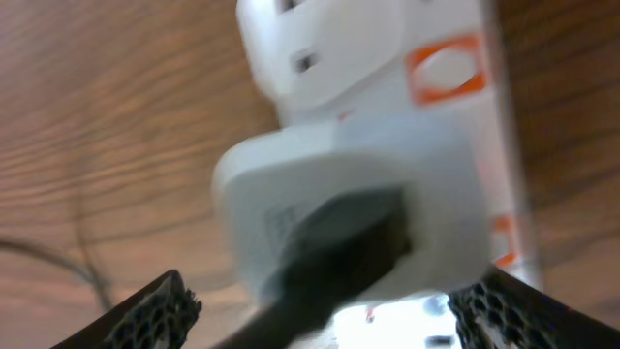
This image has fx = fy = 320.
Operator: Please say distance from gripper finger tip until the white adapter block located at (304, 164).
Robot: 44 millimeters.
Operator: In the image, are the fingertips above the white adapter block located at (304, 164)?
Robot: No.
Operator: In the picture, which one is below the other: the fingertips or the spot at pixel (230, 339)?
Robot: The spot at pixel (230, 339).
